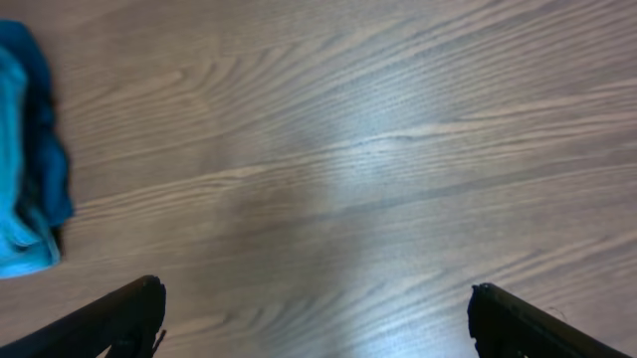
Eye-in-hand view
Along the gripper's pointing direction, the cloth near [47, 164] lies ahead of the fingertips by 24.6cm.
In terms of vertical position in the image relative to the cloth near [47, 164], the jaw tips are further down.
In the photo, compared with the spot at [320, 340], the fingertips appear higher.
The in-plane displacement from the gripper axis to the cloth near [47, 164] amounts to 29.4cm left and 6.6cm down.
